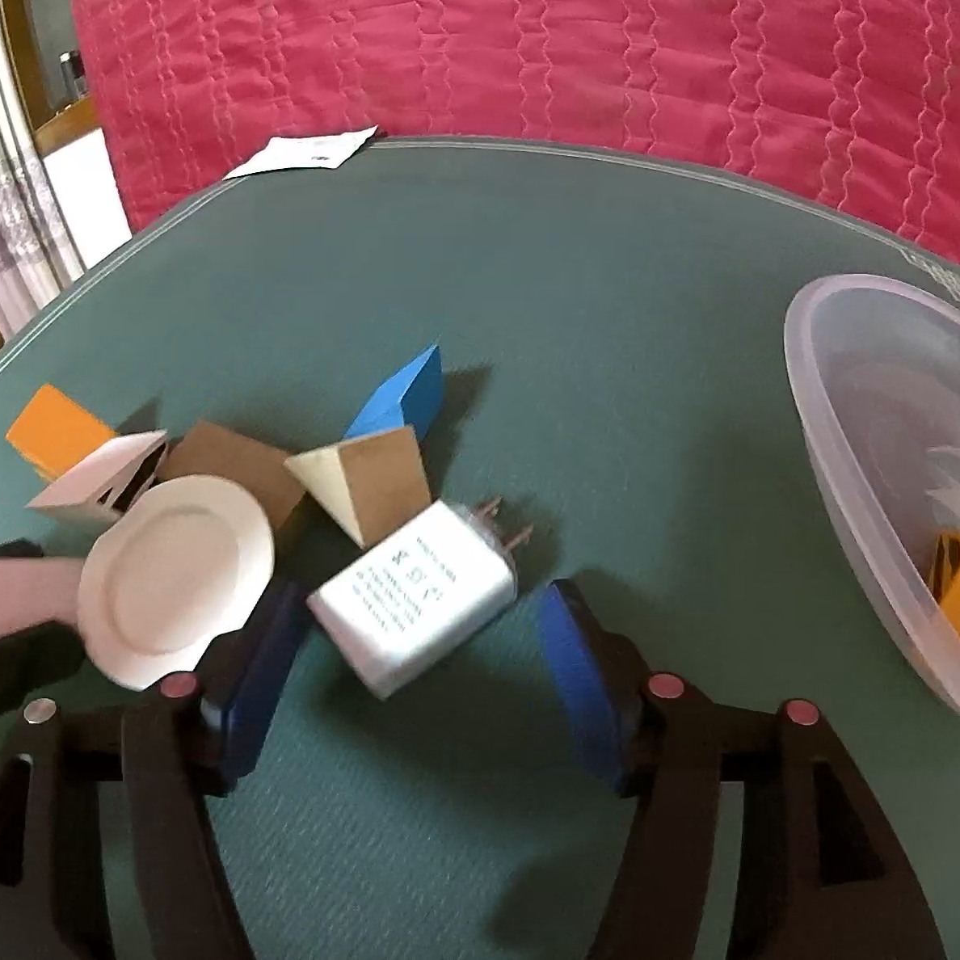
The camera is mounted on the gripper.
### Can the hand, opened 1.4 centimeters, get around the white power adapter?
No

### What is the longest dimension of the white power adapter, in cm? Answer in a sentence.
It measures roughly 4.6 centimeters.

